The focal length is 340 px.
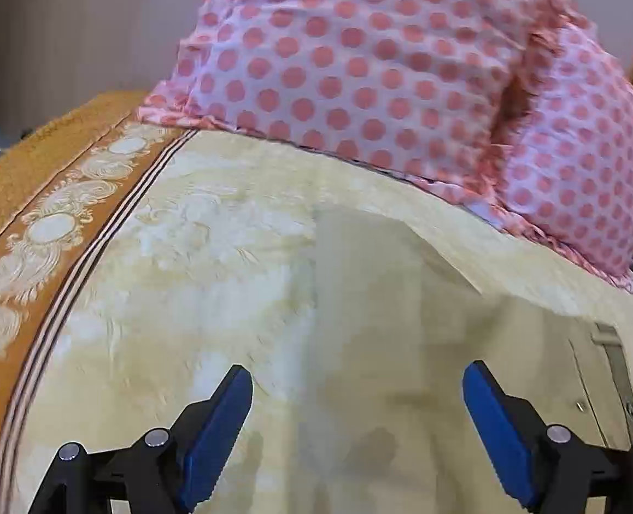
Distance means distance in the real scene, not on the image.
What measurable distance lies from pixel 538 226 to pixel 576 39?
0.35 m

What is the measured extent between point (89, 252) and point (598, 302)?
0.60 m

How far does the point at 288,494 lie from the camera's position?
0.12 meters

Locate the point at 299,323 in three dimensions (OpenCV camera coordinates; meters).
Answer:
(-0.011, 0.039, 0.198)

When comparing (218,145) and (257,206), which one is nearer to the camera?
(257,206)

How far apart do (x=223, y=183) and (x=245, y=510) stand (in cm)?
25.9

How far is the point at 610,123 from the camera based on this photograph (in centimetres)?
35.0

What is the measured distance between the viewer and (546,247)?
43.2cm

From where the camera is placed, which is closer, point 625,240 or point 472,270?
point 472,270

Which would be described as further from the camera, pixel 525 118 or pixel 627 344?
pixel 525 118

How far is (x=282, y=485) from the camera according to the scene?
125 mm

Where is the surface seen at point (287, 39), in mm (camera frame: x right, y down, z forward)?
(-43, -259, 339)

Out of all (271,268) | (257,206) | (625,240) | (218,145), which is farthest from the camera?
(625,240)

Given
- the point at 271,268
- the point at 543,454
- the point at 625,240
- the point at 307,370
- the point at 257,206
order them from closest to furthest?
the point at 543,454, the point at 307,370, the point at 271,268, the point at 257,206, the point at 625,240

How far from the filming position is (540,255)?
1.300ft

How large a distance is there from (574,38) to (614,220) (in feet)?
1.07

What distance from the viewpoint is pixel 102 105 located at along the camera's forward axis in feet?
1.23

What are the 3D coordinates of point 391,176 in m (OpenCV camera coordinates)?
(0.094, -0.105, 0.418)

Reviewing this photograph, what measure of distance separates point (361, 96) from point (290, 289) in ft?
0.89

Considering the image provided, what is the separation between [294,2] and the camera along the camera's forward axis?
323 millimetres

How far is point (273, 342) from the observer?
184 mm

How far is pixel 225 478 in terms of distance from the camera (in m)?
0.12

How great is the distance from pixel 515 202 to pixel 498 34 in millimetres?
264
